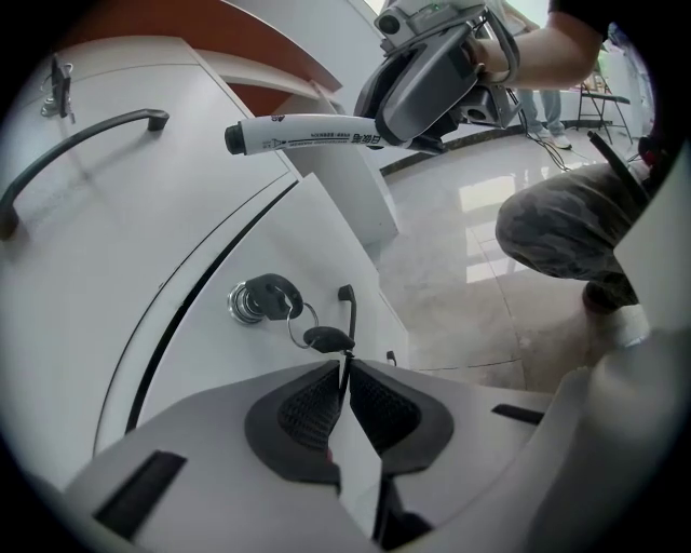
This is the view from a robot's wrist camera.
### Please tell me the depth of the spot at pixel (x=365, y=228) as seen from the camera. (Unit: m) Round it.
0.80 m

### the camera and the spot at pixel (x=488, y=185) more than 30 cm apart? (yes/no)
yes

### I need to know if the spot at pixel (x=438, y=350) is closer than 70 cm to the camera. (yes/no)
yes

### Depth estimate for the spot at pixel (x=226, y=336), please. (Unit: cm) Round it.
8 cm

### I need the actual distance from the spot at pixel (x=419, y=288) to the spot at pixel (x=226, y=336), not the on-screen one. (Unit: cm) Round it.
53 cm

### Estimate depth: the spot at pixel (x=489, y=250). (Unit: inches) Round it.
17 in

